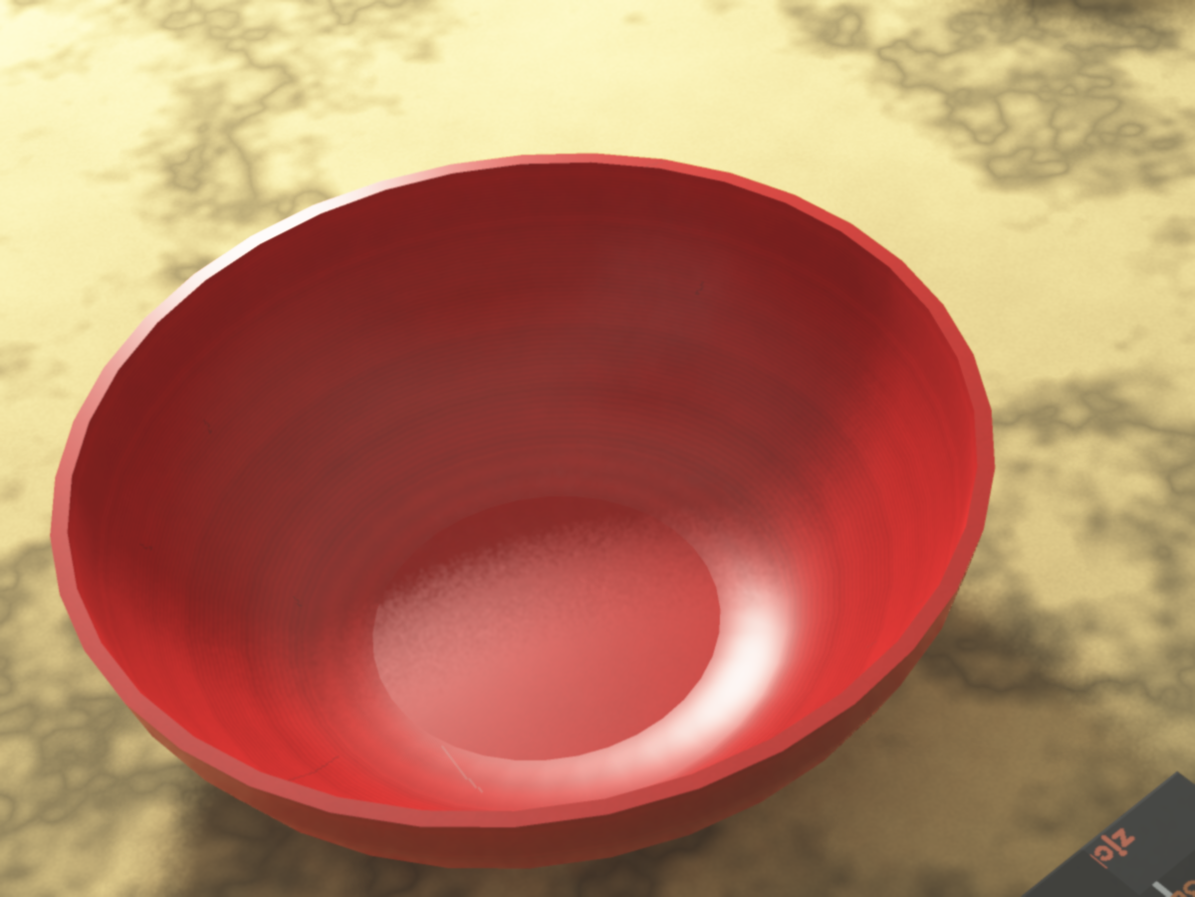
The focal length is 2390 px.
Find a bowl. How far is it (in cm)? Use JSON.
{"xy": [525, 506], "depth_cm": 47.3}
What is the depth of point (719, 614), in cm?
44.9
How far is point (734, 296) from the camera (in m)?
0.473
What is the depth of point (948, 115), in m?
0.558
